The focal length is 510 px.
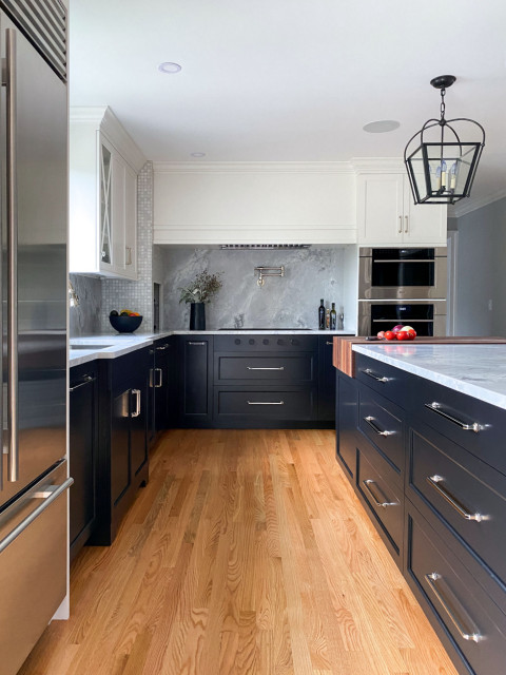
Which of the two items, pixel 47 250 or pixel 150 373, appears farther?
pixel 150 373

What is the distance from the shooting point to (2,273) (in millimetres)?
1175

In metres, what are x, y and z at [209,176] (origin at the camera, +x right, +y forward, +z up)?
(-0.39, 4.57, 1.44)

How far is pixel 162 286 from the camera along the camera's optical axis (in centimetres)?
512

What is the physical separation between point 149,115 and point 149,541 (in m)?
2.73

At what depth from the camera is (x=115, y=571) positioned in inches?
80.2

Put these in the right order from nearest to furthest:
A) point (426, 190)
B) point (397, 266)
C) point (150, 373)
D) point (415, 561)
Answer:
point (415, 561)
point (426, 190)
point (150, 373)
point (397, 266)

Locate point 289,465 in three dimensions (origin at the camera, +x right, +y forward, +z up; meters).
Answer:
(0.25, 3.48, -0.87)

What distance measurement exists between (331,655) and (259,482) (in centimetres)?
159

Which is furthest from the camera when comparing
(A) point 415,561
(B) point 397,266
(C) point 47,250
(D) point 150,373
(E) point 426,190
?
(B) point 397,266

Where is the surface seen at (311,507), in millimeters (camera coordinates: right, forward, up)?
(311, 2719, -904)

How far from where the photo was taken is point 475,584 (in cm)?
126

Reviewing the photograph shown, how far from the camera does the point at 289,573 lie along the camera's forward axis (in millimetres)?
2039

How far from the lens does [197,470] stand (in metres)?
3.35

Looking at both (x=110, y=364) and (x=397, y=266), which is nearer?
(x=110, y=364)

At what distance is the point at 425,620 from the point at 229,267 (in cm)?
389

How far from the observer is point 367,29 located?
96.4 inches

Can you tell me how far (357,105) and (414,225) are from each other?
1.49 metres

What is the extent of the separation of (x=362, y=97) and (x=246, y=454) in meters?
2.53

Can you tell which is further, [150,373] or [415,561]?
[150,373]

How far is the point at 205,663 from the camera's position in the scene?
1.49 metres

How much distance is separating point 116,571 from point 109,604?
24 centimetres

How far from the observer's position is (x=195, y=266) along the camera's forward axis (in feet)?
16.8
